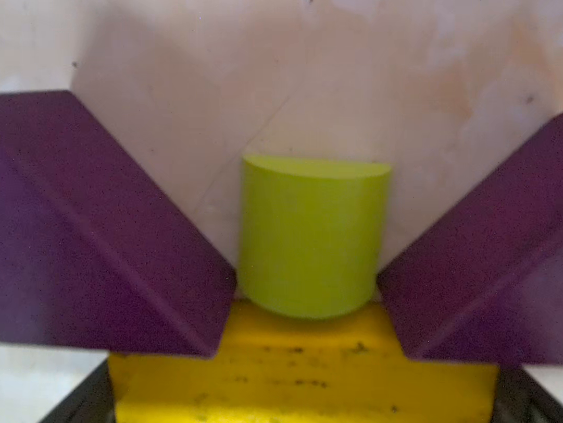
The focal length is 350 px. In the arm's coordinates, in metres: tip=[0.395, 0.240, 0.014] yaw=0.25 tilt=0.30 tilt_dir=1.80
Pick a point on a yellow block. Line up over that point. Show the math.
Yellow block: pixel (297, 382)
Where the gripper would land: (290, 374)
Error right in the image: about 0.001 m
Error up in the image: about 0.010 m (measured parallel to the ground, though from here the point appears below the landing spot)
Image right, in the arm's axes = (cos(yaw), sin(yaw)) = (cos(0.25), sin(0.25)) = (0.969, 0.247)
Image up, in the arm's axes = (-sin(yaw), cos(yaw)) = (-0.247, 0.969)
Move = error right * image right + error up * image up = 0.001 * (0.969, 0.247) + 0.010 * (-0.247, 0.969) = (-0.002, 0.010) m
Target = tip + move = (0.395, 0.240) + (-0.002, 0.010) = (0.393, 0.250) m
Length of the move = sqrt((-0.002)^2 + 0.010^2) = 0.010 m
Lined up to begin with (within 0.02 m)? 0.010 < 0.02, so yes
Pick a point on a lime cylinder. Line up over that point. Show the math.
Lime cylinder: pixel (311, 269)
Where the gripper would land: (290, 374)
Error right in the image: about 0.004 m
Error up in the image: about 0.035 m
Image right, in the arm's axes = (cos(yaw), sin(yaw)) = (cos(0.25), sin(0.25)) = (0.969, 0.247)
Image up, in the arm's axes = (-sin(yaw), cos(yaw)) = (-0.247, 0.969)
Move = error right * image right + error up * image up = 0.004 * (0.969, 0.247) + 0.035 * (-0.247, 0.969) = (-0.005, 0.035) m
Target = tip + move = (0.395, 0.240) + (-0.005, 0.035) = (0.390, 0.275) m
Length of the move = sqrt((-0.005)^2 + 0.035^2) = 0.035 m
Lined up to begin with (within 0.02 m)? 0.035 >= 0.02, so no
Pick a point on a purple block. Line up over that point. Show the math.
Purple block: pixel (523, 282)
Where the gripper would land: (290, 374)
Error right in the image: about 0.040 m
Error up in the image: about 0.038 m
Image right, in the arm's axes = (cos(yaw), sin(yaw)) = (cos(0.25), sin(0.25)) = (0.969, 0.247)
Image up, in the arm's axes = (-sin(yaw), cos(yaw)) = (-0.247, 0.969)
Move = error right * image right + error up * image up = 0.040 * (0.969, 0.247) + 0.038 * (-0.247, 0.969) = (0.029, 0.047) m
Target = tip + move = (0.395, 0.240) + (0.029, 0.047) = (0.424, 0.287) m
Length of the move = sqrt(0.029^2 + 0.047^2) = 0.055 m
Lined up to begin with (within 0.02 m)? 0.055 >= 0.02, so no
